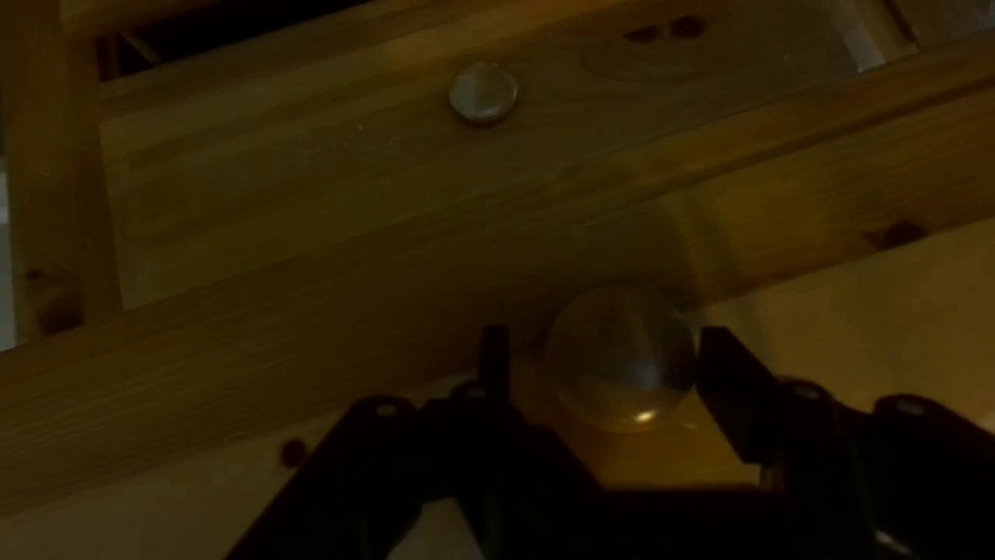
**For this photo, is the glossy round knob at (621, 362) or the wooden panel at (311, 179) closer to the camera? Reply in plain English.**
The glossy round knob at (621, 362) and the wooden panel at (311, 179) differ in depth, and the closer of them is the glossy round knob.

